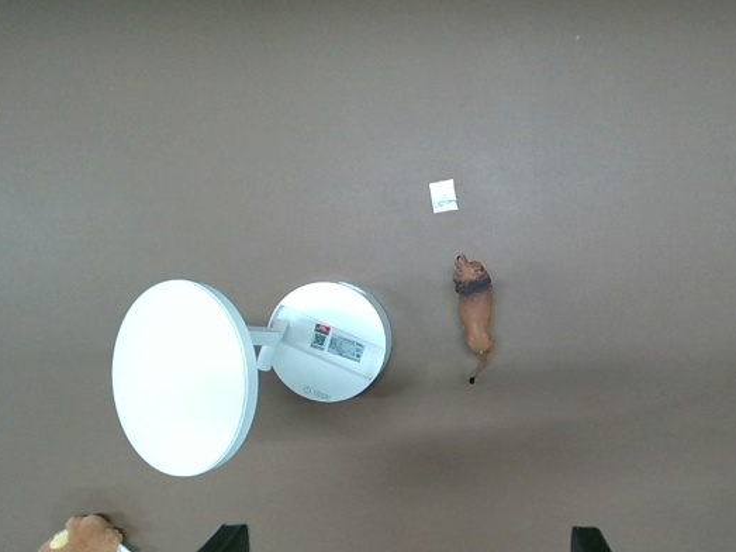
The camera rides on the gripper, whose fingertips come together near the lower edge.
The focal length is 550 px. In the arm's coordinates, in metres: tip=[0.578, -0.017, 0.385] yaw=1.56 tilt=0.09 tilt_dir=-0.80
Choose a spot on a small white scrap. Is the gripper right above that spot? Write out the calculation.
Small white scrap: pixel (443, 193)
Where the gripper would land: (459, 336)
Gap right in the image ≈ -0.014 m
Gap up in the image ≈ 0.143 m
Image right, in the arm's axes = (cos(yaw), sin(yaw)) = (cos(1.56), sin(1.56)) = (0.011, 1.000)
Image up, in the arm's axes = (-sin(yaw), cos(yaw)) = (-1.000, 0.011)
Move = gap right × image right + gap up × image up = -0.014 × (0.011, 1.000) + 0.143 × (-1.000, 0.011) = (-0.143, -0.012) m
Goal = tip + move = (0.578, -0.017) + (-0.143, -0.012) = (0.435, -0.029) m
Length of the move = √((-0.143)² + (-0.012)²) = 0.144 m
Lined up (within 0.02 m)? 0.144 ≥ 0.02, so no
